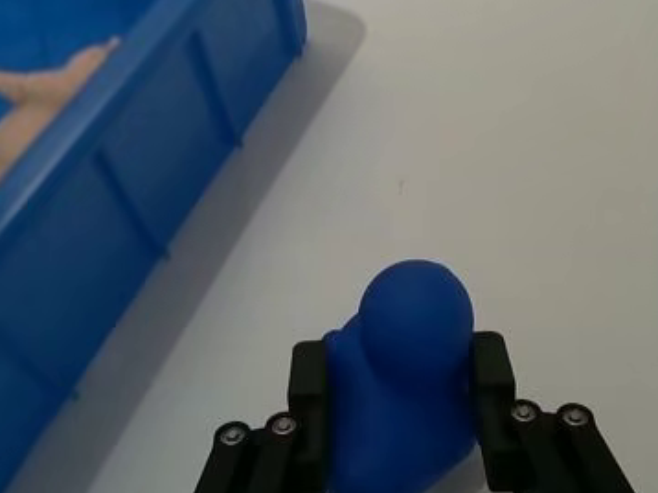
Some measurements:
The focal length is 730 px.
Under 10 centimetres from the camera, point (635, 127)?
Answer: no
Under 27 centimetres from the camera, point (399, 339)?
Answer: yes
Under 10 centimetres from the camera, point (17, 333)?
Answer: no
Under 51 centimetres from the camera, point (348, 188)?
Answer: yes
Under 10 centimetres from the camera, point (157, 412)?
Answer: no
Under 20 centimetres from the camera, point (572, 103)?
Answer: no
